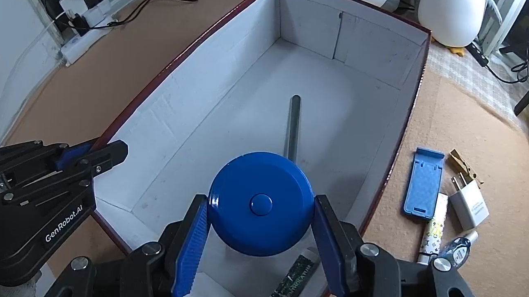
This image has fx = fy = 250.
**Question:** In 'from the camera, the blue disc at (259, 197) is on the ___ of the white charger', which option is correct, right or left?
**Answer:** Left.

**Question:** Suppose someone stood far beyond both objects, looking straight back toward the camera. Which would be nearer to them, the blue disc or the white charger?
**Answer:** The white charger.

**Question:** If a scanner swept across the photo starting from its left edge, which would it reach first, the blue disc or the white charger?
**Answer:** The blue disc.

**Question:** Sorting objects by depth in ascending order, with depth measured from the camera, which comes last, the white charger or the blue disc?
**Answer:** The white charger.

